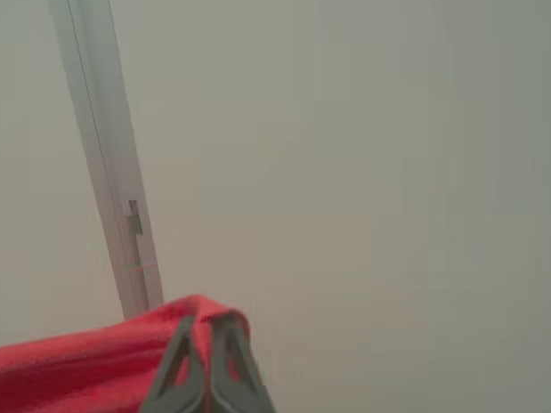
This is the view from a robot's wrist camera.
camera to the spot at [133, 248] distance pls
(a) 0.214m
(b) 0.438m
(c) 0.051m
(d) 0.104m
b
Length of the straight line joining the thin grey strip at [103, 125] and the pale wall at [432, 151]?
(a) 0.147m
(b) 0.283m
b
Along the viewing direction, how far away is the spot at [352, 228]?
(a) 0.381m
(b) 1.129m
(c) 0.221m
(d) 0.656m
a
Depth reading at the thin grey strip at [103, 125]?
(a) 0.667m
(b) 0.413m
b
At what distance from the camera does the pale wall at [432, 151] appear?
(a) 0.359m
(b) 0.690m
a
Give me the range from the camera to the spot at [112, 151].
(a) 0.656m
(b) 1.038m
(c) 0.415m
c
